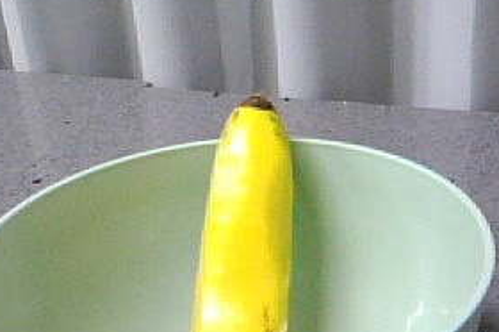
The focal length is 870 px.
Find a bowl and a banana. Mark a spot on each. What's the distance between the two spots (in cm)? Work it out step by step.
Bowl: at (73, 291), depth ~ 37.2 cm
Banana: at (248, 231), depth ~ 36.7 cm
Gap in the image plane ~ 7.9 cm
Depth gap = 37.2 - 36.7 = 0.5 cm
Total distance = sqrt(gap in the image plane**2 + depth gap**2) = sqrt(7.9**2 + 0.5**2) = 7.9 cm
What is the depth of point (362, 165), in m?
0.395
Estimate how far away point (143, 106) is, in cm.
73.7
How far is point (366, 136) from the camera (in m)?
0.655
